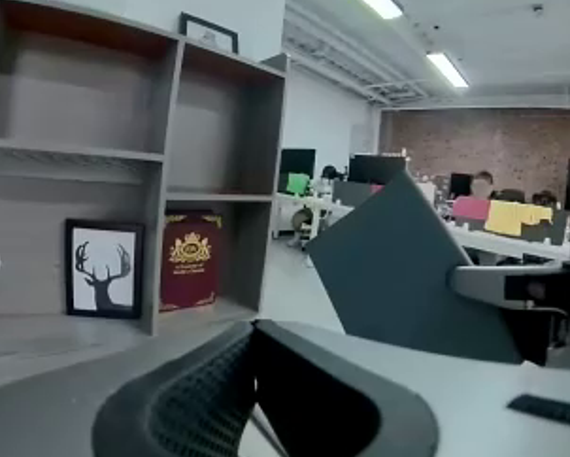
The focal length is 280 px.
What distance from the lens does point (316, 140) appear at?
4518mm

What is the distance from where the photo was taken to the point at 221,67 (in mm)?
524

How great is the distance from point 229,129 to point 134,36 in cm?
31.0

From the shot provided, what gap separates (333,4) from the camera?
2410 millimetres

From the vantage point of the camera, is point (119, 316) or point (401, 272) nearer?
point (401, 272)

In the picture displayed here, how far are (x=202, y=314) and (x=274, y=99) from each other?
0.51m

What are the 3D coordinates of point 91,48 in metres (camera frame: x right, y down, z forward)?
(-0.361, -0.332, 0.394)

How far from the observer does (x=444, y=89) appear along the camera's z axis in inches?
171.53

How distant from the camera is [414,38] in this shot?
9.035 ft

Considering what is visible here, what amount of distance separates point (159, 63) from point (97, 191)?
0.28m

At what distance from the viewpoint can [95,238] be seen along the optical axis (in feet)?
1.56

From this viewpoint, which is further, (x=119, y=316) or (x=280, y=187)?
(x=280, y=187)

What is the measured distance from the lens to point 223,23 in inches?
22.07

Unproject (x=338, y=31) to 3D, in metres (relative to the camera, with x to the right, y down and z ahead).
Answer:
(0.688, -2.249, 2.830)

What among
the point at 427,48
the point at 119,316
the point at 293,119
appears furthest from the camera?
the point at 293,119

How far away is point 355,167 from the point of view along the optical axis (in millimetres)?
2836

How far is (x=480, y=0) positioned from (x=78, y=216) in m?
3.45

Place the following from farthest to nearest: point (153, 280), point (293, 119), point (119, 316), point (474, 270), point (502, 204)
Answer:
point (293, 119) → point (502, 204) → point (119, 316) → point (153, 280) → point (474, 270)

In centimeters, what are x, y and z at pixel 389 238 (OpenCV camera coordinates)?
(10.6, 1.2, 29.0)

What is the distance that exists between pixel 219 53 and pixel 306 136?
4103 millimetres

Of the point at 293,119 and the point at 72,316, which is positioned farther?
the point at 293,119

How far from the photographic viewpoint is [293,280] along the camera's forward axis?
2849mm

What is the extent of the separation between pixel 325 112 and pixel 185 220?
14.677 feet
